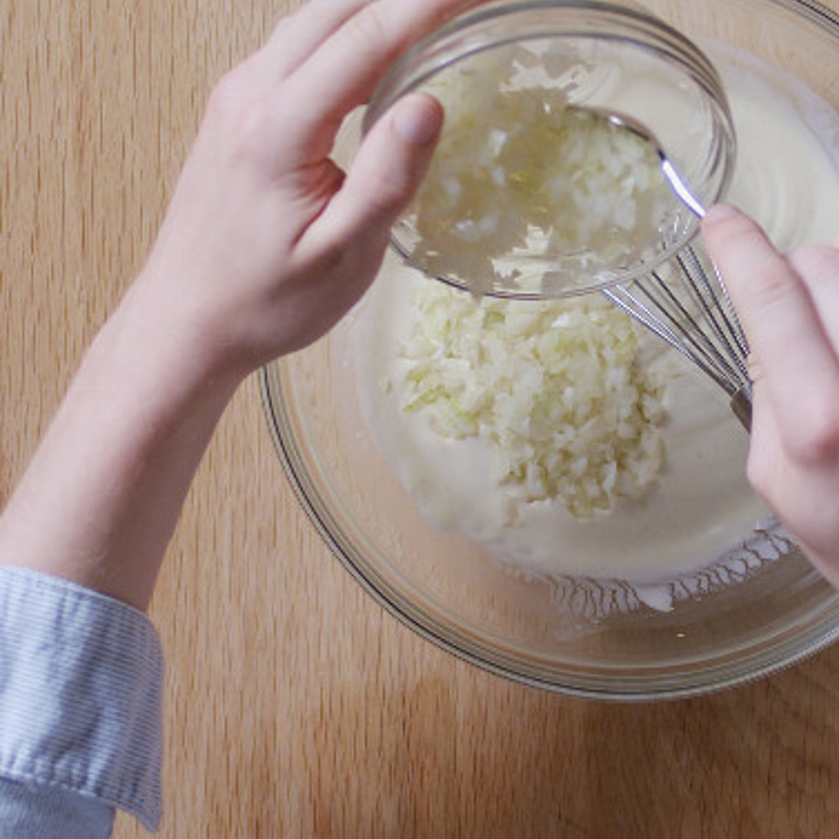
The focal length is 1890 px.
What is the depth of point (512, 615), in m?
0.671
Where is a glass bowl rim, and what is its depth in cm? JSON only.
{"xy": [780, 650], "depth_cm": 63.9}
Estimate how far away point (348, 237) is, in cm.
52.9
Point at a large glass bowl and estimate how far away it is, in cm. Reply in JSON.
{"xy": [564, 613], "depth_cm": 66.7}
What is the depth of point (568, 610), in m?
0.667
